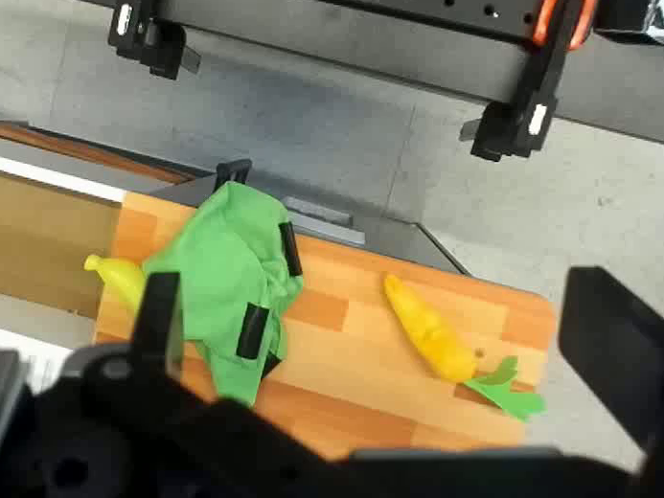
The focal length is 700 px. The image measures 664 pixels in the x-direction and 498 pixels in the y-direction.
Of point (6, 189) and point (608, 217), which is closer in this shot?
point (6, 189)

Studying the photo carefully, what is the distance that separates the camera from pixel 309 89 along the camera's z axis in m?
1.151

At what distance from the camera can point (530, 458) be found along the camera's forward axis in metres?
0.093

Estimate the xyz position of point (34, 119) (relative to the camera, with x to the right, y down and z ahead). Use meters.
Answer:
(-0.535, -0.234, 1.212)

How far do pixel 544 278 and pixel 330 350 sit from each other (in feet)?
2.100

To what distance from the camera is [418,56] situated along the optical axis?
0.472 m

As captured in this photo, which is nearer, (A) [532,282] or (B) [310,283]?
(B) [310,283]

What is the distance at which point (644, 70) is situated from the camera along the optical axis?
1.526 ft

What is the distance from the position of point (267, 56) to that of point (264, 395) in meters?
0.681

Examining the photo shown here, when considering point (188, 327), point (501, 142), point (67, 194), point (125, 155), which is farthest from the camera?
point (125, 155)

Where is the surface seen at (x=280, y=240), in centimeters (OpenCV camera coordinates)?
(-4.5, -0.7, 60.3)

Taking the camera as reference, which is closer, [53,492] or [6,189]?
[53,492]

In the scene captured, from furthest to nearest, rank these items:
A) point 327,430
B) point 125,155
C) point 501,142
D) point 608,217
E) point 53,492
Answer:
point 608,217, point 125,155, point 327,430, point 501,142, point 53,492

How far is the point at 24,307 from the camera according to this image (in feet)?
2.410

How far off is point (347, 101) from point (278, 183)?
6.96 inches

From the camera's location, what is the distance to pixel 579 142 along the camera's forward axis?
114.8 cm

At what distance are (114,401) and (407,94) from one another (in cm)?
108.8

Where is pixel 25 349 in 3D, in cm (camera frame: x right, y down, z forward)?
(-29.6, 9.7, 65.7)

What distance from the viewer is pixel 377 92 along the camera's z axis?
45.05 inches

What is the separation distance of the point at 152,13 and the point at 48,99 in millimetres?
839

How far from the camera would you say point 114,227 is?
0.733 m

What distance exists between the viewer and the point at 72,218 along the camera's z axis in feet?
2.403

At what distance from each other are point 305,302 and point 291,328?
27mm
